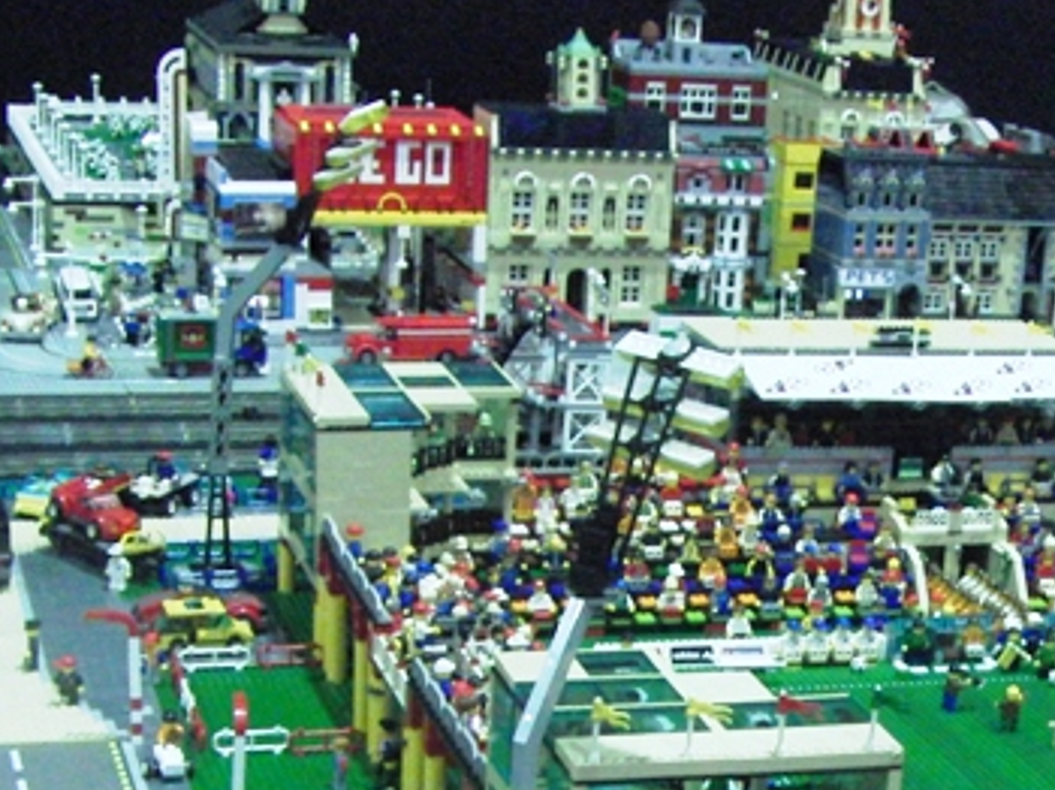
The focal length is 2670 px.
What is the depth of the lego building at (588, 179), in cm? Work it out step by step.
Edges: (577, 32), (577, 313)
Actual size ≈ 38.9 cm
Size in pixels = 313 - 32 = 281 px
Distance from the camera = focal length × actual size / size in pixels = 2670 × 38.9 / 281 = 369.6 cm
